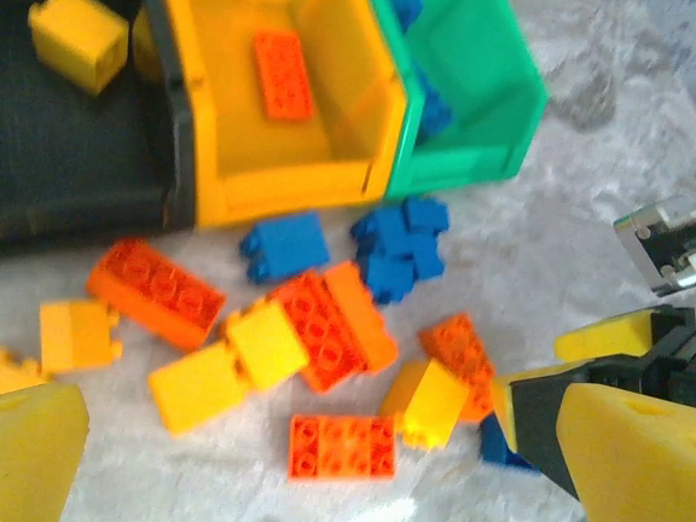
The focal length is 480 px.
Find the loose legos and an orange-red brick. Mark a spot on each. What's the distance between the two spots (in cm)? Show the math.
Loose legos: at (322, 341), depth ≈ 27.3 cm
Orange-red brick: at (342, 446), depth ≈ 26.0 cm
Offset in the image plane ≈ 5.6 cm
Depth offset = 27.3 − 26.0 = 1.3 cm
Distance = √(offset in the image plane² + depth offset²) = √(5.6² + 1.3²) = 5.7 cm
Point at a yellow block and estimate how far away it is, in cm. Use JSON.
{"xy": [77, 35], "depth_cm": 25.4}
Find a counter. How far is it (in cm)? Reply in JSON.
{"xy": [575, 184], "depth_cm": 42.7}
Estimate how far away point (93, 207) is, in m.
0.22
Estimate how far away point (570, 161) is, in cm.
43.4
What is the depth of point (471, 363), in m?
0.30
